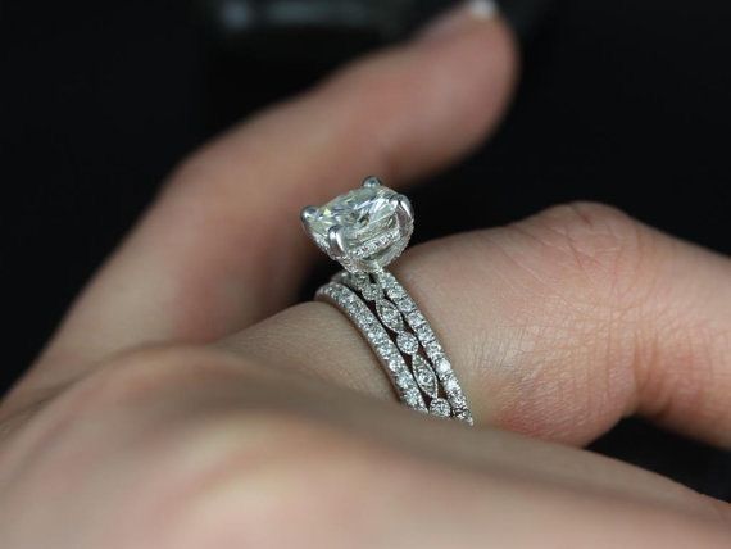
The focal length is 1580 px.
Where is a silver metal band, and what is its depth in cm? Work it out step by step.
Position in the image: (400, 341)
Edges: (344, 271), (468, 423)
Size in pixels = sqrt((468 - 344)^2 + (423 - 271)^2) = 196 px
Actual size: about 1.5 cm
Depth = focal length * actual size / size in pixels = 1580 * 1.5 / 196 = 12.1 cm
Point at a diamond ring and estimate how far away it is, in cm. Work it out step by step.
Position in the image: (381, 295)
Edges: (343, 195), (437, 416)
Size in pixels = sqrt((437 - 343)^2 + (416 - 195)^2) = 240 px
Actual size: about 1.8 cm
Depth = focal length * actual size / size in pixels = 1580 * 1.8 / 240 = 11.8 cm
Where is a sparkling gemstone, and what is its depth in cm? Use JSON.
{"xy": [363, 227], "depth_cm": 11.9}
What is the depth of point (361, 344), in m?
0.120
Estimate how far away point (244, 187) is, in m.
0.149
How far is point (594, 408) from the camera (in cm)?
12.9
